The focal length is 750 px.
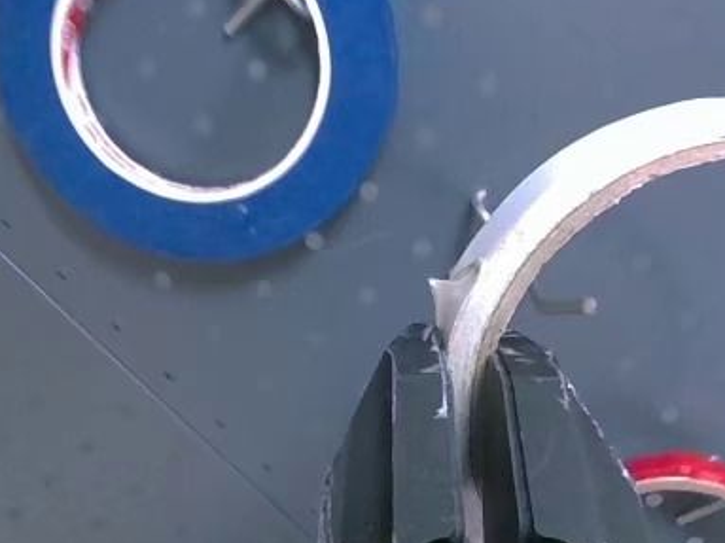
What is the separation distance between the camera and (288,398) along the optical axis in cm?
26.4

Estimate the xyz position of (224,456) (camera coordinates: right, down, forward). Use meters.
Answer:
(-0.050, 0.068, 0.277)

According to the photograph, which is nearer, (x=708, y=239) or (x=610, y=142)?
(x=610, y=142)

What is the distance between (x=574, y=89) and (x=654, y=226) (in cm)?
4.9

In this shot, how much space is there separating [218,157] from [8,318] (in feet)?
0.337

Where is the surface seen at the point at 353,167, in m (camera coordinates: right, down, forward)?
(-0.002, -0.031, 0.225)

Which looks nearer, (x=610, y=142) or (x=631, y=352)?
(x=610, y=142)

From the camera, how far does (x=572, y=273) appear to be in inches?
9.30

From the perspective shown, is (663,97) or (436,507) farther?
(663,97)

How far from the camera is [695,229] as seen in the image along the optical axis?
0.743 feet

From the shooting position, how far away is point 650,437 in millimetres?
249

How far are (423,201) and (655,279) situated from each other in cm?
7.7

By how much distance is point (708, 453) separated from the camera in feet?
0.814

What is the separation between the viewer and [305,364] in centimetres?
25.8

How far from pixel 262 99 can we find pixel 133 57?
4.1 centimetres

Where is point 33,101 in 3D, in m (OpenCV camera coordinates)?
(-0.098, -0.051, 0.231)

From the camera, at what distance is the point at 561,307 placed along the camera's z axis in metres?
0.239

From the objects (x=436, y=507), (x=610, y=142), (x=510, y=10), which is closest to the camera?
(x=436, y=507)

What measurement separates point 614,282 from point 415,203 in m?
0.068

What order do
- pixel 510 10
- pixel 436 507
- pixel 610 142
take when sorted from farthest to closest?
pixel 510 10 → pixel 610 142 → pixel 436 507

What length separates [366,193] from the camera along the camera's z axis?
23.6 centimetres

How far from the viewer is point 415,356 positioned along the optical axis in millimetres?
105

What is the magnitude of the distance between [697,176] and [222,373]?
168 millimetres
